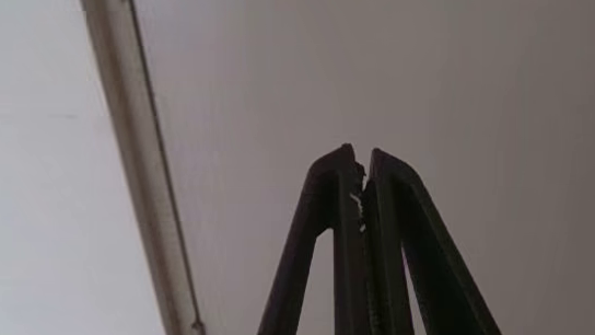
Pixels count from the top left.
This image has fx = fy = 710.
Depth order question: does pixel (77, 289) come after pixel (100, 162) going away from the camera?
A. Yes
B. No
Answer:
A
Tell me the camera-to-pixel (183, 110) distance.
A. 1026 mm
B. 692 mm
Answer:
B
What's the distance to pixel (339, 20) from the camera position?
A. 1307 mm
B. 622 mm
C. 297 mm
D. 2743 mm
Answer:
B
